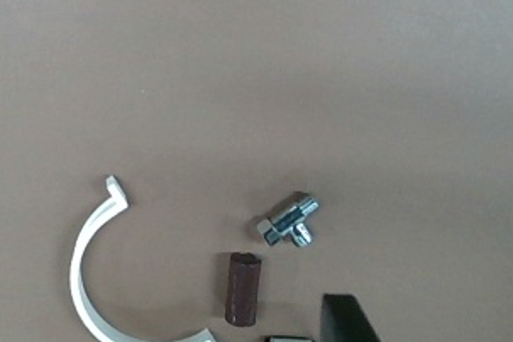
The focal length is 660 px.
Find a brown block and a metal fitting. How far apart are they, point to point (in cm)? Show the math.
Brown block: pixel (242, 288), depth ≈ 59.6 cm
Metal fitting: pixel (290, 222), depth ≈ 59.6 cm
Difference across the image ≈ 7.4 cm
Depth difference = 59.6 − 59.6 = 0.0 cm
Distance = √(difference across the image² + depth difference²) = √(7.4² + 0.0²) = 7.4 cm
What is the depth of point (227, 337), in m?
0.62
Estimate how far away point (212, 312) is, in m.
0.62
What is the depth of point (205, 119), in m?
0.60
